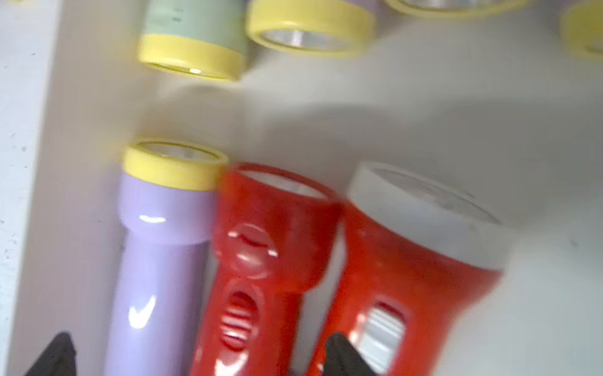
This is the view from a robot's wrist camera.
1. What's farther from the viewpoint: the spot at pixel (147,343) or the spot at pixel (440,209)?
The spot at pixel (147,343)
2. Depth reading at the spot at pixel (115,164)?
About 174 mm
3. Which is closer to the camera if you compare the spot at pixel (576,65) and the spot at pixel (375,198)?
The spot at pixel (375,198)
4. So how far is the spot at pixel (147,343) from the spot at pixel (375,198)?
About 108 mm
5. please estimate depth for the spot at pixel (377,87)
About 181 mm
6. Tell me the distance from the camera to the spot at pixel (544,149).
About 171 mm
